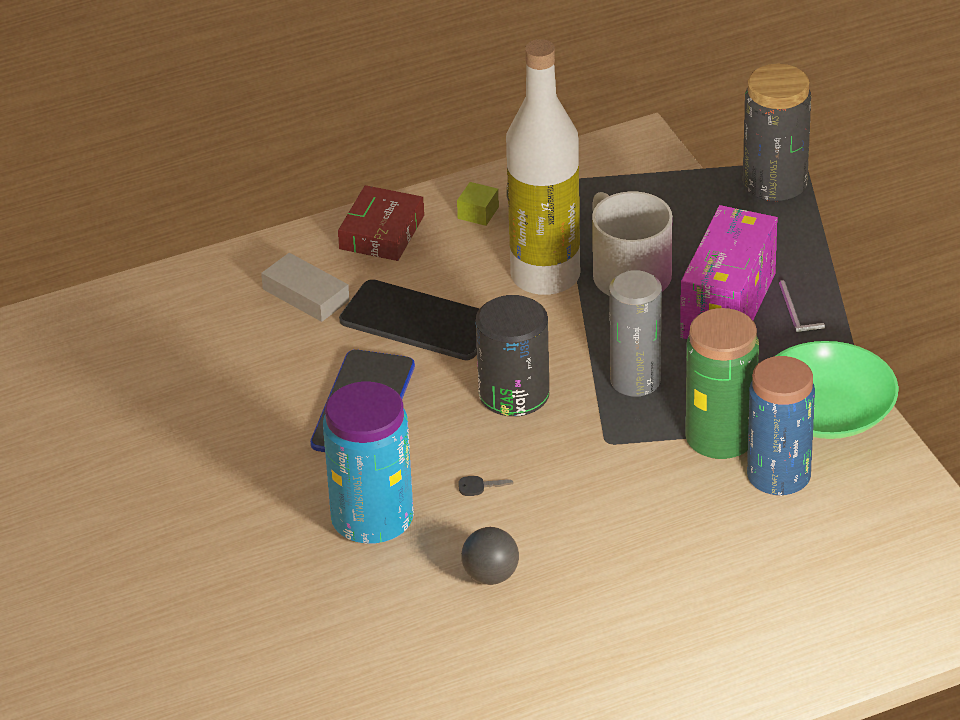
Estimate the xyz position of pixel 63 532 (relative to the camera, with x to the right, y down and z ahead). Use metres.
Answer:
(-0.418, 0.173, 3.319)

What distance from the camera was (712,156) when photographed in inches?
196.62

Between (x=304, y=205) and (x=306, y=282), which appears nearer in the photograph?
(x=306, y=282)

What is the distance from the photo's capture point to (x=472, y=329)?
11.547 feet

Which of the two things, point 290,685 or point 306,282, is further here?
point 306,282

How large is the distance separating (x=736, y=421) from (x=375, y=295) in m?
0.46

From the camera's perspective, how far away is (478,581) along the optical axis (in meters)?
3.23

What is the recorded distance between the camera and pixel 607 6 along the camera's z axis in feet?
17.37

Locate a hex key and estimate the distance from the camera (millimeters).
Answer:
(794, 313), 3524 millimeters

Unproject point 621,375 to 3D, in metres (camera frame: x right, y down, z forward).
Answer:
(0.147, 0.016, 3.424)

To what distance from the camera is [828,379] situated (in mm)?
3443

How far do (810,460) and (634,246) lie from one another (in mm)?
339

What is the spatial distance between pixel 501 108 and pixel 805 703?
83.77 inches

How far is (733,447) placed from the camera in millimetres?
3351

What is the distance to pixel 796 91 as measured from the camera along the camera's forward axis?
358.9 centimetres

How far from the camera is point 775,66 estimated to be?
11.889 feet

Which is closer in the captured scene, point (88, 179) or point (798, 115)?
point (798, 115)

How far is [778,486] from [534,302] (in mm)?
317

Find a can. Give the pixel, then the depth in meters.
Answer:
(513,355), 3.365 meters
